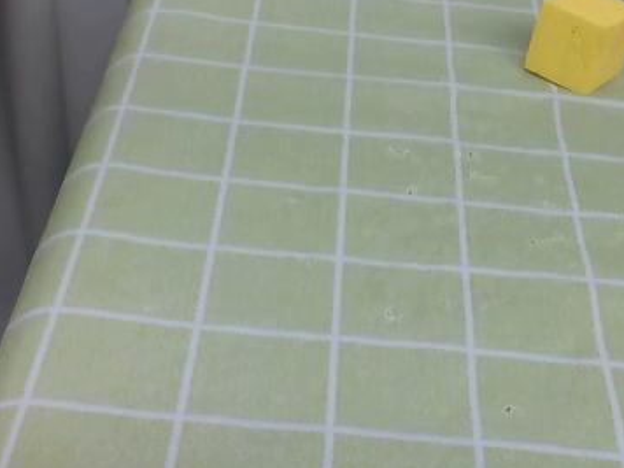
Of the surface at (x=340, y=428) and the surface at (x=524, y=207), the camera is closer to the surface at (x=340, y=428).
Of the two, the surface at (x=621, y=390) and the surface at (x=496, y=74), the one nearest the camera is the surface at (x=621, y=390).
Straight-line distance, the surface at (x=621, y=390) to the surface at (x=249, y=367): 0.129m.
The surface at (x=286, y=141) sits 0.460m from the camera.
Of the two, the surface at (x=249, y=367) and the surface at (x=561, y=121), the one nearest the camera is the surface at (x=249, y=367).
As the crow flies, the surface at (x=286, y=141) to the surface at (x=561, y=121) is 0.132m.
